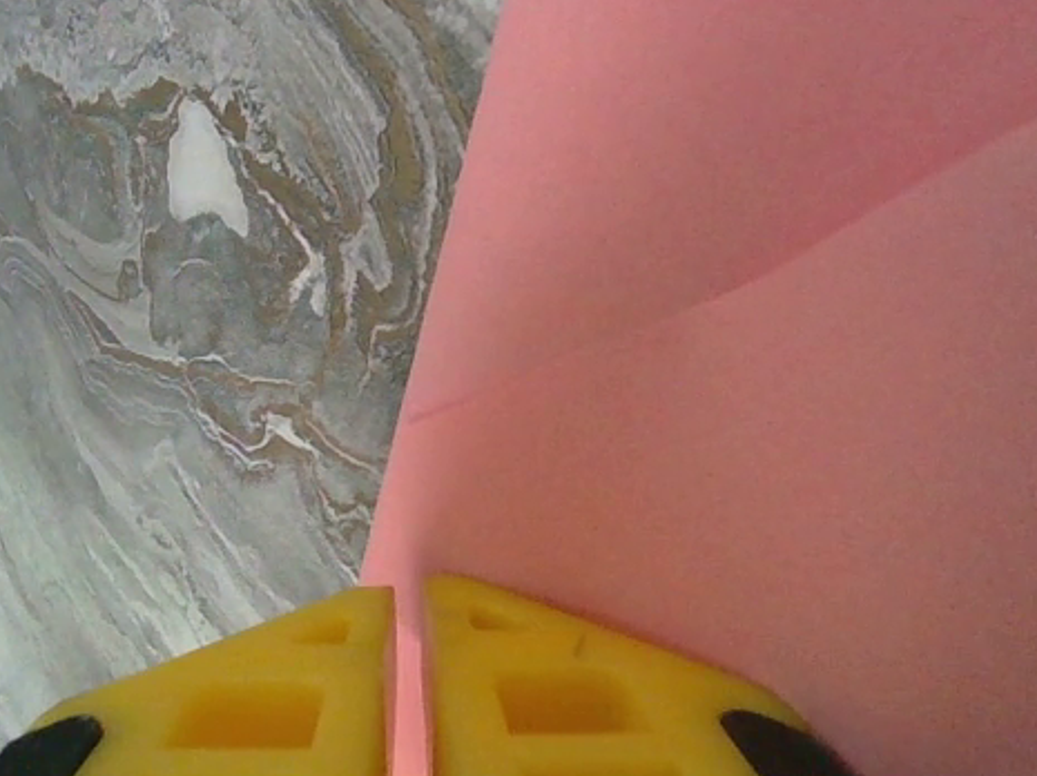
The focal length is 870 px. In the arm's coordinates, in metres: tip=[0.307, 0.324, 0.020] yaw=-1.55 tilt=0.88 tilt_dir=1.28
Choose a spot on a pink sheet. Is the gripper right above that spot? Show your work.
Pink sheet: at (761, 398)
Going straight down, the gripper lands at: (448, 605)
Gap right in the image: about 0.035 m
Gap up in the image: about 0.032 m
Image right, in the arm's axes = (cos(yaw), sin(yaw)) = (cos(-1.55), sin(-1.55)) = (0.021, -1.000)
Image up, in the arm's axes = (-sin(yaw), cos(yaw)) = (1.000, 0.021)
Move = gap right * image right + gap up * image up = 0.035 * (0.021, -1.000) + 0.032 * (1.000, 0.021) = (0.033, -0.034) m
Goal = tip + move = (0.307, 0.324) + (0.033, -0.034) = (0.340, 0.290) m
Length of the move = sqrt(0.033^2 + (-0.034)^2) = 0.047 m
Lined up (within 0.02 m)? 0.047 >= 0.02, so no
